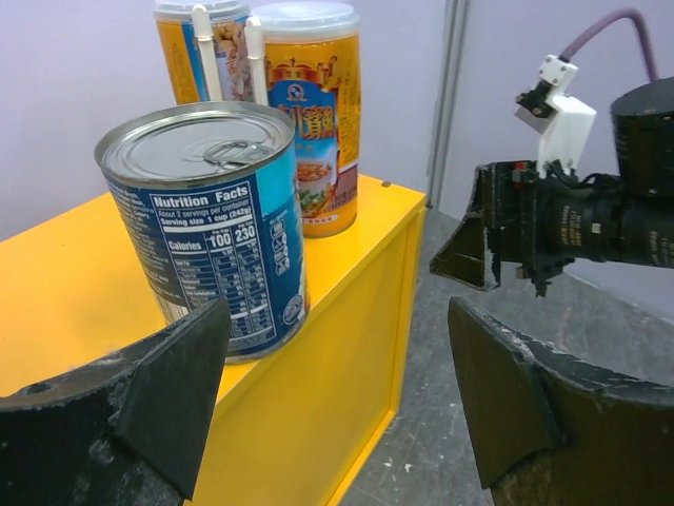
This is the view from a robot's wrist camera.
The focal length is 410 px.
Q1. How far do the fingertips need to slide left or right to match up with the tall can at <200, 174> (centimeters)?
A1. 5.2 centimeters to the left

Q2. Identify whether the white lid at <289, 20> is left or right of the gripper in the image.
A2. Left

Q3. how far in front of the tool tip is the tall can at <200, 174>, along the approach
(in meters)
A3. Approx. 0.043 meters

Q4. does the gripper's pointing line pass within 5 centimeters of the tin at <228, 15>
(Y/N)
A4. N

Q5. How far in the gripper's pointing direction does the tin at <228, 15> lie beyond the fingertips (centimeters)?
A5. Approx. 22.0 centimeters

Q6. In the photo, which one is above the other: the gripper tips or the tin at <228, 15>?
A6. The tin at <228, 15>

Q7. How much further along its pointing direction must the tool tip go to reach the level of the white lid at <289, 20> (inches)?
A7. Approx. 6.1 inches

